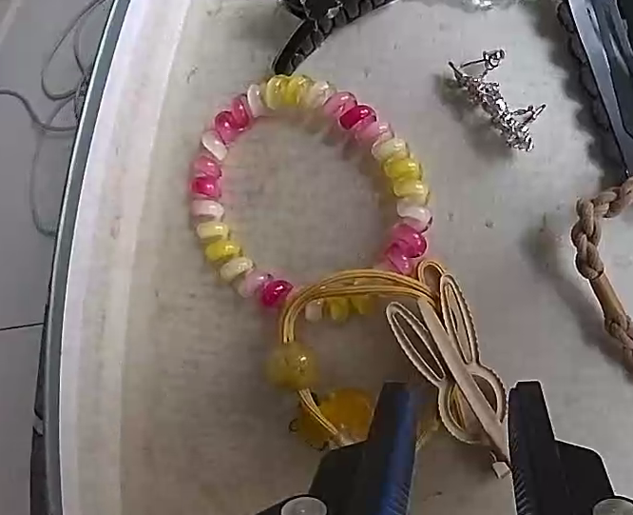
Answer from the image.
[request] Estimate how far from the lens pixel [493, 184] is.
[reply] I'd estimate 15.4 cm.
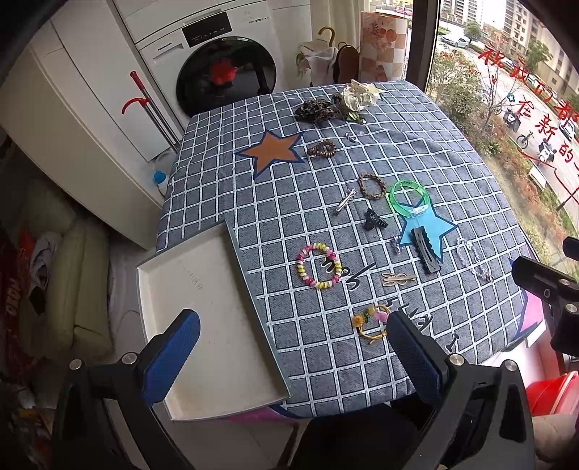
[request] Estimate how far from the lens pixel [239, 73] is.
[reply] I'd estimate 79.4 cm.
